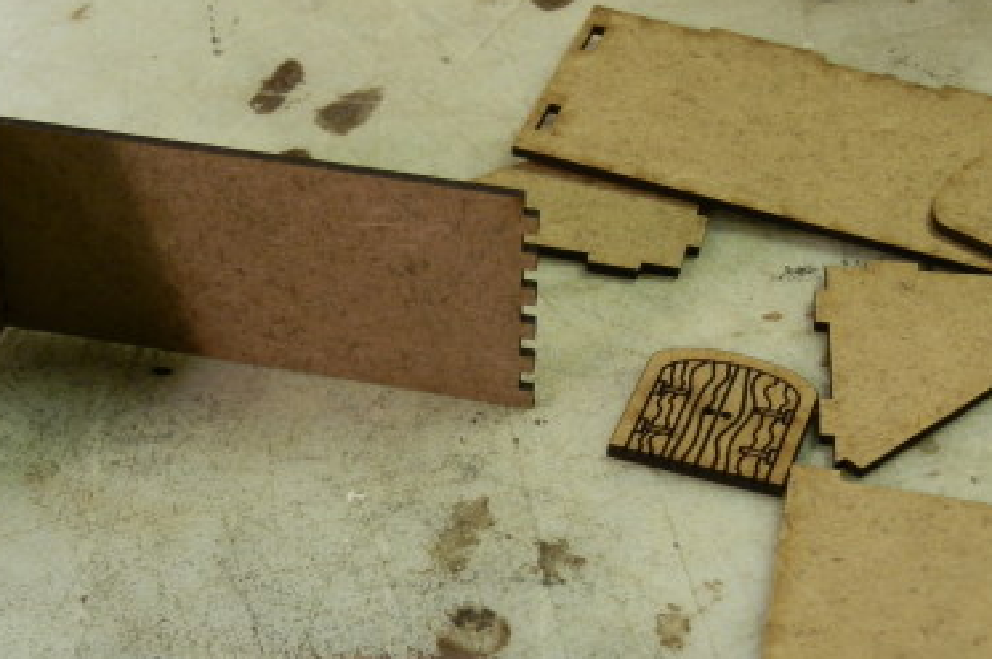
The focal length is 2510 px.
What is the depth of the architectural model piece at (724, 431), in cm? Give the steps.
Endpoints: (629, 397), (804, 439)
Real span ≈ 3.6 cm
Span in the image = √((804 − 629)² + (439 − 397)²) = 180 px
Distance = focal length × real span ÷ span in the image = 2510 × 3.6 ÷ 180 = 50.2 cm
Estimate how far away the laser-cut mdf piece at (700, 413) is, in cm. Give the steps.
Endpoints: (630, 394), (804, 437)
Real span ≈ 3.6 cm
Span in the image = √((804 − 630)² + (437 − 394)²) = 179 px
Distance = focal length × real span ÷ span in the image = 2510 × 3.6 ÷ 179 = 50.5 cm
